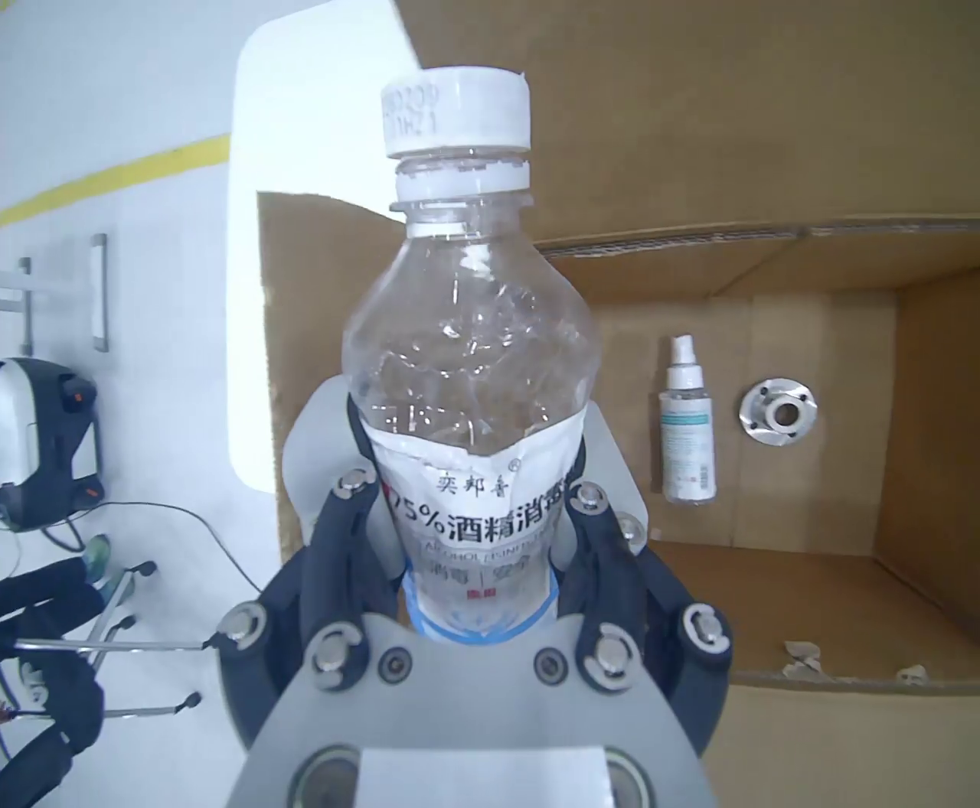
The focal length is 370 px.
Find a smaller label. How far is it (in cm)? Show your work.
Position in the image: (685, 428)
Endpoints: (686, 400), (690, 499)
Size in the image = √((690 - 686)² + (499 - 400)²) = 99 px
True size ≈ 7.9 cm
Distance from the camera = focal length × true size / size in the image = 370 × 7.9 / 99 = 29.5 cm
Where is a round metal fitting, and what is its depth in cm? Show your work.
Position in the image: (777, 411)
Endpoints: (771, 445), (785, 378)
Size in the image = √((785 - 771)² + (445 - 378)²) = 68 px
True size ≈ 5.5 cm
Distance from the camera = focal length × true size / size in the image = 370 × 5.5 / 68 = 29.9 cm
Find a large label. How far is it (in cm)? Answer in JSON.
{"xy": [475, 522], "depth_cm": 9.2}
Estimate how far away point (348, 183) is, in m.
0.40
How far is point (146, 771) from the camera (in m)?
1.66
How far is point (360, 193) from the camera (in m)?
0.40
